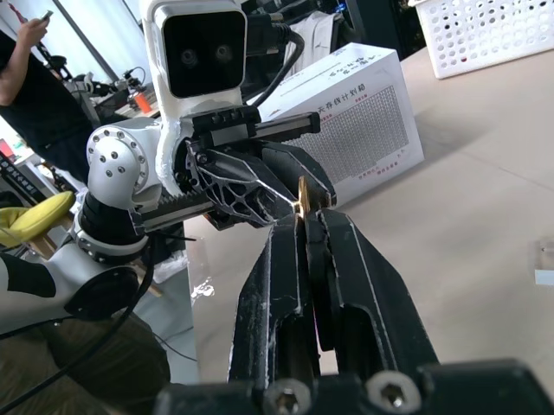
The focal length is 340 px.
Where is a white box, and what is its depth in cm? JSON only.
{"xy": [366, 143], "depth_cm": 40.9}
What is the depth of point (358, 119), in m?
0.396
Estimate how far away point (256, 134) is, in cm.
17.7
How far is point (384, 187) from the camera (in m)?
0.444
